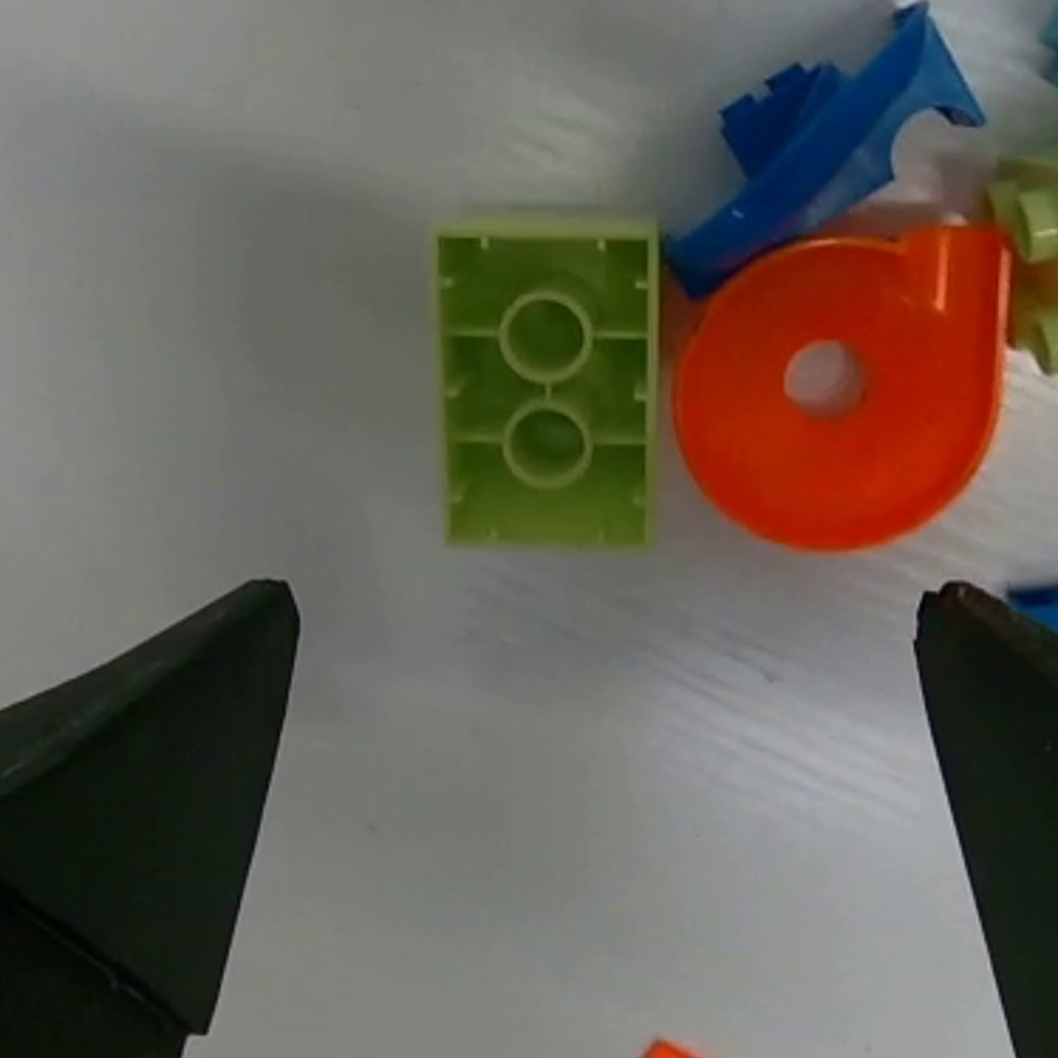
Q: Teleop here, how wide is the pale green plastic lego brick @ [550, 301] so I can set the jaws? Answer in millimetres.
A: 31 mm
Q: Tell me how long the pale green plastic lego brick @ [550, 301] is, end to end. Answer in millimetres.
A: 48 mm
